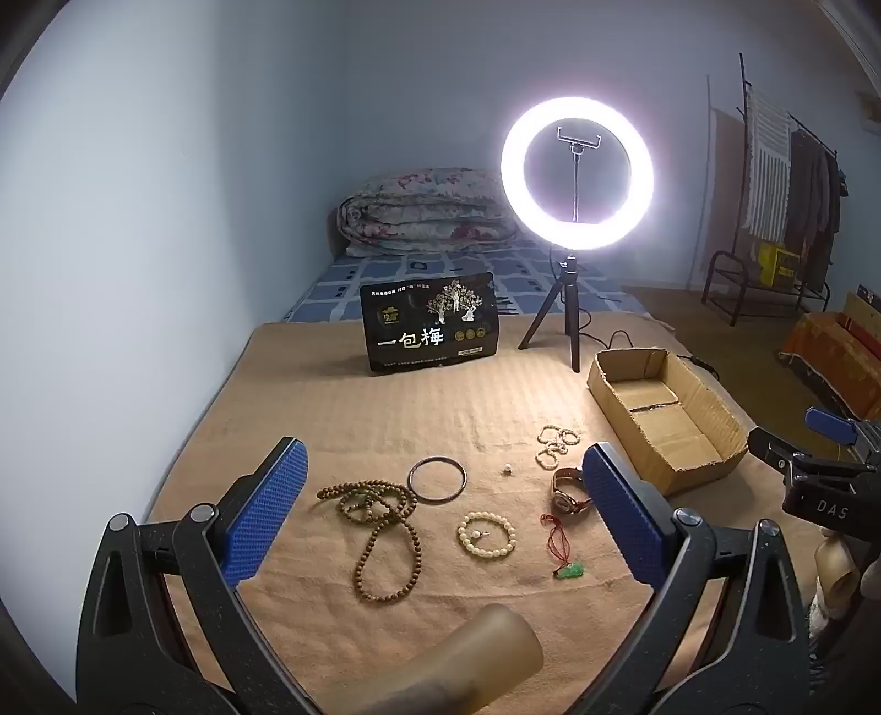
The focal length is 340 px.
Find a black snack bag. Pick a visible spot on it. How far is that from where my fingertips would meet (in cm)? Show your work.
Where the fingertips would meet: pixel (440, 434), depth: about 13.1 cm
Black snack bag: pixel (420, 321), depth: about 57.3 cm
Ahead = object depth - fingertip depth = 57.3 - 13.1 = 44.2 cm
Right of the fingertips: about -3.4 cm
Down from the fingertips: about -7.6 cm
Distance = sqrt(ahead^2 + right^2 + down^2) = sqrt(44.2^2 + (-3.4)^2 + (-7.6)^2) = 45.0 cm
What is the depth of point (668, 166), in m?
1.511
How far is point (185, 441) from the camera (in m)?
0.426
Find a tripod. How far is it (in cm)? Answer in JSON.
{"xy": [567, 284], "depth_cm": 57.4}
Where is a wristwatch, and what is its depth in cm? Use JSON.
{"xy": [564, 505], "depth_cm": 33.5}
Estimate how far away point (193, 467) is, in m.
0.370
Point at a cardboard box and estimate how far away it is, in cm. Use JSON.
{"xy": [680, 438], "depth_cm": 40.3}
